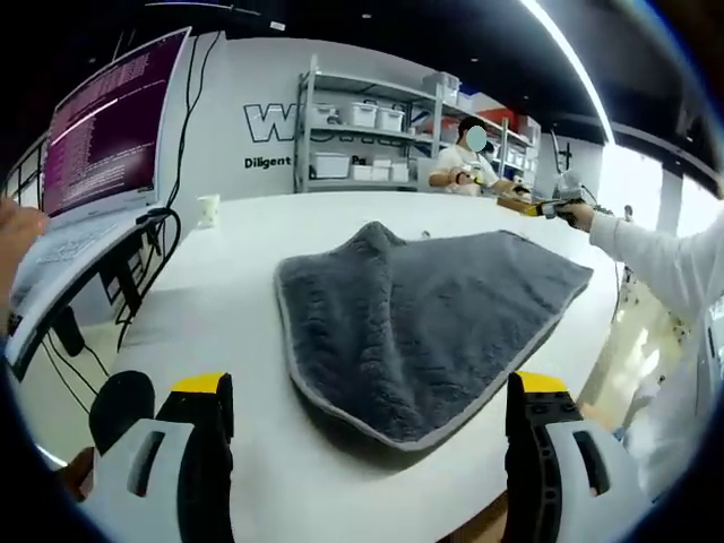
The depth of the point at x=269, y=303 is 27 centimetres.
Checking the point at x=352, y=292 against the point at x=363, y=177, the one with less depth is the point at x=352, y=292.
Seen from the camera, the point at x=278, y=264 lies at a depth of 37 centimetres.
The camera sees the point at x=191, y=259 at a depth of 37 centimetres.
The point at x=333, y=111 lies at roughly 210 centimetres from the camera.
